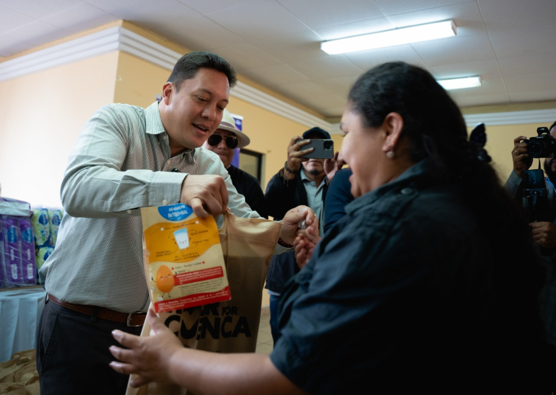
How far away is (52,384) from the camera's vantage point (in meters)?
1.25

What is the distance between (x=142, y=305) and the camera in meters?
1.35

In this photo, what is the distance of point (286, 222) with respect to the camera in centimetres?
136

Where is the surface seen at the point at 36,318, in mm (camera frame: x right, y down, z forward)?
(-1736, 869, 3107)

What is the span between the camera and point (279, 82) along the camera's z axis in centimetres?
591

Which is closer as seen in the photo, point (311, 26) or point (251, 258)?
point (251, 258)

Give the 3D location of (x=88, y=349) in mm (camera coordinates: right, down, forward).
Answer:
(-565, 453, 1288)

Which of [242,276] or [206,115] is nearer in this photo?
[242,276]

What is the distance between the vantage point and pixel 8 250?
3012 mm

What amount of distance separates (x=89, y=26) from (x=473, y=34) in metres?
3.71

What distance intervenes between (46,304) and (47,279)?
3.4 inches

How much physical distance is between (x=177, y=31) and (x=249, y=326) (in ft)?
12.8

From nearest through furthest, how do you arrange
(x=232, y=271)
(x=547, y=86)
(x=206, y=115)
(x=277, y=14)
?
(x=232, y=271) < (x=206, y=115) < (x=277, y=14) < (x=547, y=86)

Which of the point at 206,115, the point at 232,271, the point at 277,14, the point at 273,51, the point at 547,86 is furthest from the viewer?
the point at 547,86

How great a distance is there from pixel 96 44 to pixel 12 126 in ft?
5.81

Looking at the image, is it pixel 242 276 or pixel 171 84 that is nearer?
pixel 242 276

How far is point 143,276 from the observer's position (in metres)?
1.35

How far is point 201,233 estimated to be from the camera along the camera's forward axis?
1013 millimetres

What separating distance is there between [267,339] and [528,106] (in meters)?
5.09

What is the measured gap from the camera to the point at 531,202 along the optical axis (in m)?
2.11

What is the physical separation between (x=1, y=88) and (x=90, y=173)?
209 inches

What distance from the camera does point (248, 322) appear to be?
3.73ft

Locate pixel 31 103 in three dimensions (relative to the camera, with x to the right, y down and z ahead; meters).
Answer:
(-2.78, -1.06, 4.88)
